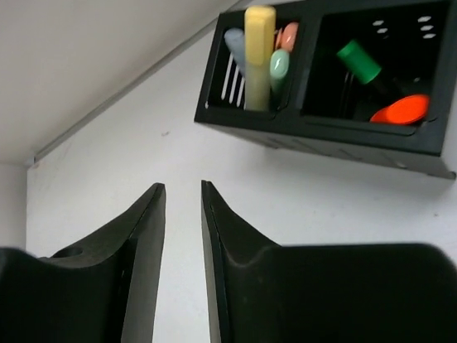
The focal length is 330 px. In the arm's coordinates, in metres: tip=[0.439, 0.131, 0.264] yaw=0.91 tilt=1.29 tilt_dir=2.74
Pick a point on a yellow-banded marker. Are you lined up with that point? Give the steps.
Yellow-banded marker: at (260, 17)
Going straight down, the gripper lands at: (354, 221)
Error right in the image ≈ 0.004 m
Error up in the image ≈ 0.140 m
Image right, in the arm's axes = (cos(yaw), sin(yaw)) = (cos(0.91), sin(0.91)) = (0.614, 0.790)
Image up, in the arm's axes = (-sin(yaw), cos(yaw)) = (-0.790, 0.614)
Move = error right * image right + error up * image up = 0.004 * (0.614, 0.790) + 0.140 * (-0.790, 0.614) = (-0.108, 0.089) m
Target = tip + move = (0.439, 0.131) + (-0.108, 0.089) = (0.331, 0.220) m
Length of the move = sqrt((-0.108)^2 + 0.089^2) = 0.140 m
Lined up (within 0.02 m)? 0.140 >= 0.02, so no
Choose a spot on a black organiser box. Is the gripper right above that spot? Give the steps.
Black organiser box: at (405, 23)
Going straight down, the gripper lands at: (354, 221)
Error right in the image ≈ 0.087 m
Error up in the image ≈ 0.112 m
Image right, in the arm's axes = (cos(yaw), sin(yaw)) = (cos(0.91), sin(0.91)) = (0.614, 0.790)
Image up, in the arm's axes = (-sin(yaw), cos(yaw)) = (-0.790, 0.614)
Move = error right * image right + error up * image up = 0.087 * (0.614, 0.790) + 0.112 * (-0.790, 0.614) = (-0.035, 0.137) m
Target = tip + move = (0.439, 0.131) + (-0.035, 0.137) = (0.404, 0.268) m
Length of the move = sqrt((-0.035)^2 + 0.137^2) = 0.141 m
Lined up (within 0.02 m)? 0.141 >= 0.02, so no
